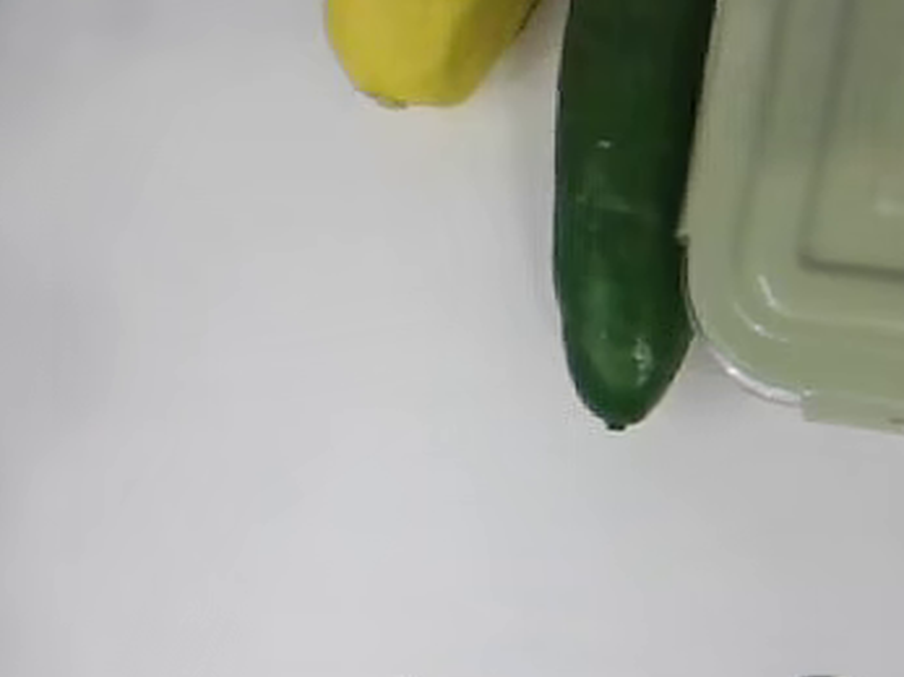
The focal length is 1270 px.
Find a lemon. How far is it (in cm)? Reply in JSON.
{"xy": [436, 3], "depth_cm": 29.5}
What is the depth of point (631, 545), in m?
0.327
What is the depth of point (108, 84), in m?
0.370
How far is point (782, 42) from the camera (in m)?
0.249
